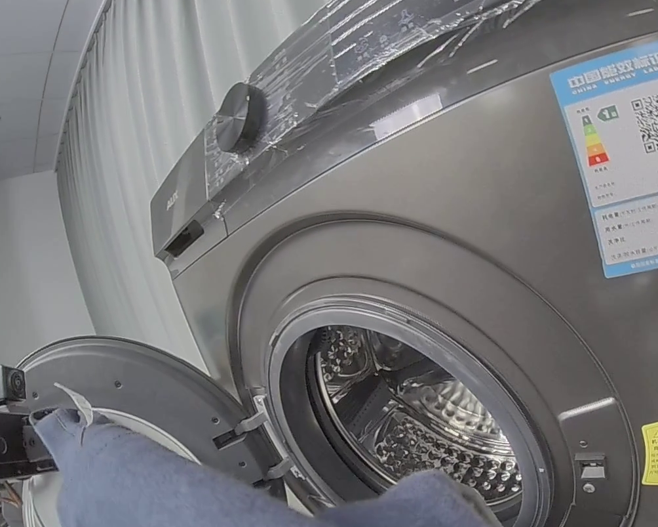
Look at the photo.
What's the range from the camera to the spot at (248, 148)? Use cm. 29cm
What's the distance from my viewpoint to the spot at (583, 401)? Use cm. 16cm
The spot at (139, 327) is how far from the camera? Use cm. 232cm
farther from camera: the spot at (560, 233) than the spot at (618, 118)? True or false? True
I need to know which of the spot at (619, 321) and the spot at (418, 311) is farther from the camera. The spot at (418, 311)
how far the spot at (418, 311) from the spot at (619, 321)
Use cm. 13cm
